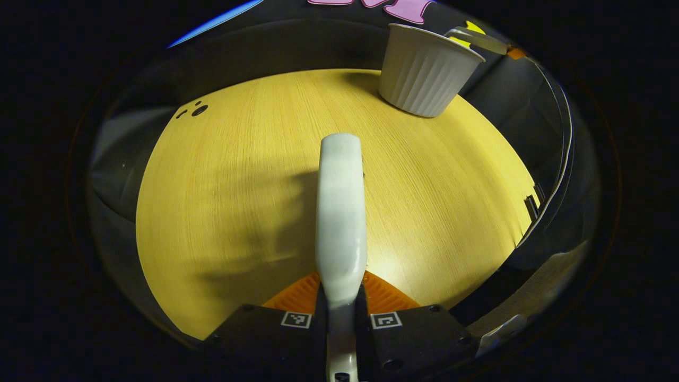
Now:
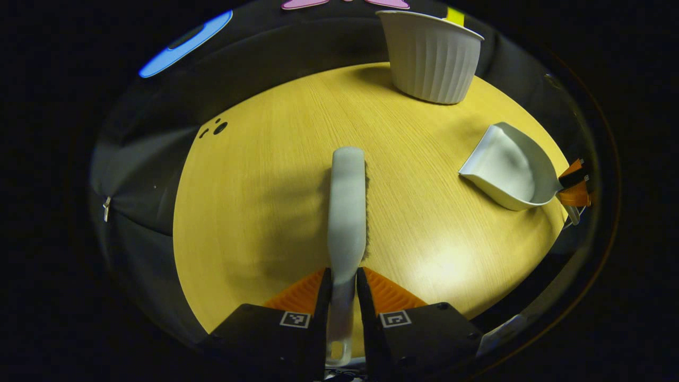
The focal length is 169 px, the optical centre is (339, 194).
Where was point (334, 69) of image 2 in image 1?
[324, 69]
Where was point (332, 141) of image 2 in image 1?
[315, 136]
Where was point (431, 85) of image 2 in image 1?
[415, 98]
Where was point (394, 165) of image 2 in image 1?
[372, 165]
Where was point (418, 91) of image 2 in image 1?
[401, 101]
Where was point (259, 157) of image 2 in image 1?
[238, 143]
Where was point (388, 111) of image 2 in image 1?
[370, 116]
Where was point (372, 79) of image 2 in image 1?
[358, 84]
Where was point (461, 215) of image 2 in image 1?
[428, 215]
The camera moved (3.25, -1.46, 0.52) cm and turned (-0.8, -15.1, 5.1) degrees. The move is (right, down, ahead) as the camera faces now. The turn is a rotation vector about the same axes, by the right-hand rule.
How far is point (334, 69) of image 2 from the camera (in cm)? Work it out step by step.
Same point in image 1: (324, 69)
Lens distortion: too large to triangulate
Estimated depth ≈ 41.4 cm
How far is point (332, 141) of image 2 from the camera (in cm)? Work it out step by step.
Same point in image 1: (315, 136)
Lens distortion: too large to triangulate
Estimated depth ≈ 27.3 cm
